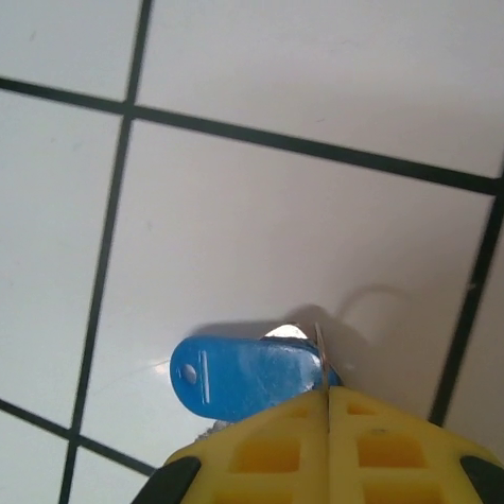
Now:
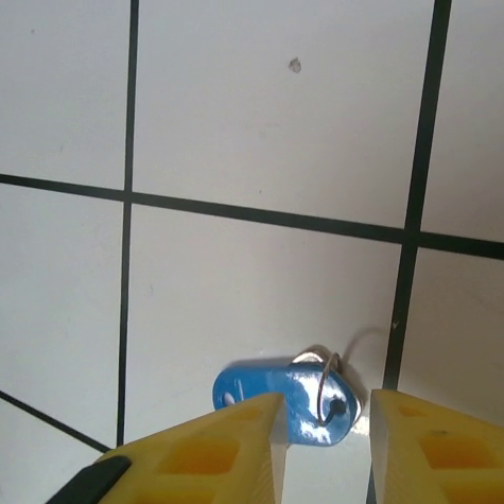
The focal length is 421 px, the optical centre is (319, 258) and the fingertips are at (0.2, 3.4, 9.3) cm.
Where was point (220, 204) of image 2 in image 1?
[256, 129]
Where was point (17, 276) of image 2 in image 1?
out of view
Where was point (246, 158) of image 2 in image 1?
[302, 78]
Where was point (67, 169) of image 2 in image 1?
[42, 68]
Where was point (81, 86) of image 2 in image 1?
out of view
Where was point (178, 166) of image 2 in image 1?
[207, 78]
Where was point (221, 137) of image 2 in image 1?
[272, 49]
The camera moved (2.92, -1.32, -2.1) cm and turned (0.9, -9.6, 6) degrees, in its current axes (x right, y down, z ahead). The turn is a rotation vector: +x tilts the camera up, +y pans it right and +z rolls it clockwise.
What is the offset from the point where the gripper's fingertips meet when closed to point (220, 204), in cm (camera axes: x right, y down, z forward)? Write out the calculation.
Same point in image 1: (256, 129)
Lens distortion: small
With the camera's turn undone = (256, 129) rotated by (-0.9, 9.6, -6) degrees = (314, 141)
Parallax in x = 314 - 220 = 94 px
Pixels from centre = 314 - 319 = -5 px
Depth = (focal length * move right - pixels from centre * move ahead) / parallax = (421 * 2.92 - (-5) * (-2.1)) / 94 = (1229.32 - 10.5) / 94 = 1218.82 / 94 = 13.0 cm
Right of the camera = (x - centre x) * depth / focal length = (220 - 319) * 13.0 / 421 = -3.1 cm
Down from the camera = (y - centre y) * depth / focal length = (204 - 258) * 13.0 / 421 = -1.7 cm
Offset = (right, down, depth) - fingertips = (-3.1, -1.7, 13.0) - (0.2, 3.4, 9.3) = (-3.3, -5.1, 3.7) cm
Between the fingers? no
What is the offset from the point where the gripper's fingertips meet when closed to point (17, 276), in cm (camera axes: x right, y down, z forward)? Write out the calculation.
Same point in image 1: out of view, so can't triangulate
Estimated depth ~ 17.9 cm
Right of the camera ~ -13.0 cm
Down from the camera ~ 0.8 cm
Offset = (right, down, depth) - fingertips = (-13.0, 0.8, 17.9) - (0.2, 3.4, 9.3) = (-13.2, -2.6, 8.6) cm
Between the fingers? no
